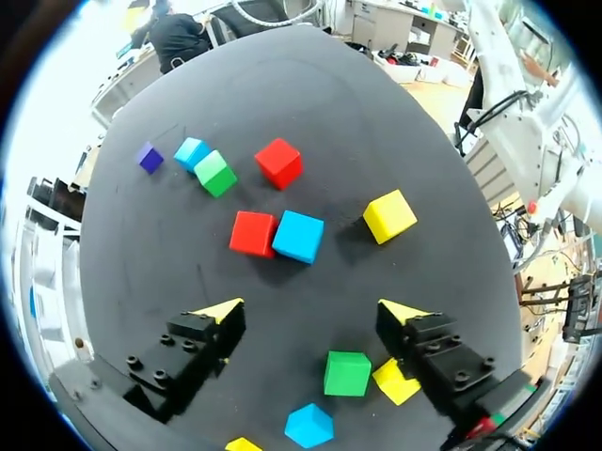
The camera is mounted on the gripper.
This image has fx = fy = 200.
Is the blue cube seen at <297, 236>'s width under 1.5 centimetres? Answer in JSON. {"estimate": false}
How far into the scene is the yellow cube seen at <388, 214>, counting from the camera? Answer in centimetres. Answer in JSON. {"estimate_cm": 14.1}
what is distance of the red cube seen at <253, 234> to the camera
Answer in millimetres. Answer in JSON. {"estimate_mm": 145}
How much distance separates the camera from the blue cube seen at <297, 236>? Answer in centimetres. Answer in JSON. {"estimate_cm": 14.3}
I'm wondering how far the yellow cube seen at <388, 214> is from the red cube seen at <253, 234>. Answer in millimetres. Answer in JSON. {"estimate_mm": 103}
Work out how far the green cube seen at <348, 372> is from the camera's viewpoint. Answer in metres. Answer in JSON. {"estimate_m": 0.113}
